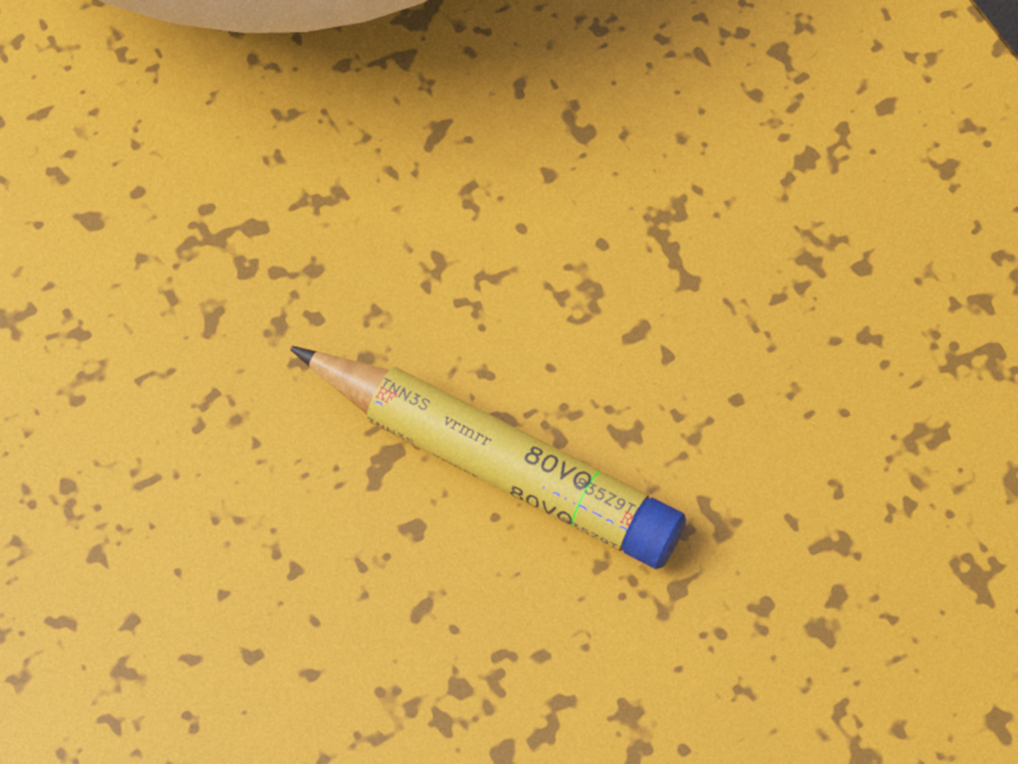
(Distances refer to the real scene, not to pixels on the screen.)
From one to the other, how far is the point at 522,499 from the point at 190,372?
0.280 feet

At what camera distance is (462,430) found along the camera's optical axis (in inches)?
19.87

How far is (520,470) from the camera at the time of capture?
501mm

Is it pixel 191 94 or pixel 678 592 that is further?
pixel 191 94

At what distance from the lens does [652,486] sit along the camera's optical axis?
1.686ft

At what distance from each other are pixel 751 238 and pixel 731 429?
5.1 centimetres

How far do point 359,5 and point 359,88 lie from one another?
0.192 ft

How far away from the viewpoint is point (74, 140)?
553mm

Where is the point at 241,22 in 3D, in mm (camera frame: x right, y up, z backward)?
(-60, 81, -507)

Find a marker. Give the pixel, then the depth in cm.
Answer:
(506, 458), 50.2 cm

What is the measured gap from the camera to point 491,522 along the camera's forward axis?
51.0cm

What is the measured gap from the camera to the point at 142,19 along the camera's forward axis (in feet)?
1.865

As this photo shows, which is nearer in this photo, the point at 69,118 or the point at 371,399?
the point at 371,399

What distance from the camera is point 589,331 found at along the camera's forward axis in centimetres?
53.1

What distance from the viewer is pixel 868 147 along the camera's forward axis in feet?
1.812

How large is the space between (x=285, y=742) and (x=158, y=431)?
0.081 m

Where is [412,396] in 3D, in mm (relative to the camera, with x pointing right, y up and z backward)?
(-22, -3, -508)
